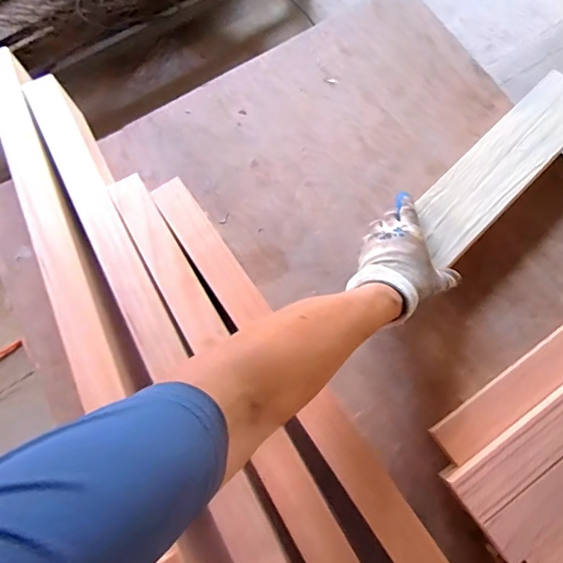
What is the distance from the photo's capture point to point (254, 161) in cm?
72.2

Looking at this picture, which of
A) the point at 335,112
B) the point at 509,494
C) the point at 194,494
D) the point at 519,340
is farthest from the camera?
the point at 335,112

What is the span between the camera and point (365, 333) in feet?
1.477

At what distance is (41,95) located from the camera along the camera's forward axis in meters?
0.715

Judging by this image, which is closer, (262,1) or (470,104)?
(470,104)

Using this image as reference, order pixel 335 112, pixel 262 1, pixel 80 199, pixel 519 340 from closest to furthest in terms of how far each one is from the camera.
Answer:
pixel 519 340 < pixel 80 199 < pixel 335 112 < pixel 262 1

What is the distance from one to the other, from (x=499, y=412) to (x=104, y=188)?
0.587 m

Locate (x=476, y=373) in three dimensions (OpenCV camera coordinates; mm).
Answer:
(258, 122, 573)

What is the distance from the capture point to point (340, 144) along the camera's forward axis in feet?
2.310

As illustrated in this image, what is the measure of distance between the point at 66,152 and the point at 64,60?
124.4cm

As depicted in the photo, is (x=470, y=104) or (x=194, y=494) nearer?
(x=194, y=494)

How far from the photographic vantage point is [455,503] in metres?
0.537

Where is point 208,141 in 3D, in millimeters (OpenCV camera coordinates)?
(-114, -228, 747)

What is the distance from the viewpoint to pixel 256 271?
2.187ft

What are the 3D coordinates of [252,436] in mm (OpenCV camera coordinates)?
(-19, 111, 335)

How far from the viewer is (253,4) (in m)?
1.703

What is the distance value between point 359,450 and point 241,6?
5.653 feet

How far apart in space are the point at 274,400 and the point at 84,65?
1733 mm

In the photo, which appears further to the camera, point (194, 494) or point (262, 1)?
point (262, 1)

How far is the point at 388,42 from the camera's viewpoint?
74.0 centimetres

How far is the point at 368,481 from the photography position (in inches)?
19.14

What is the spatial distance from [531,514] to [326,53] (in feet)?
2.360

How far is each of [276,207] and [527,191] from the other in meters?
0.379
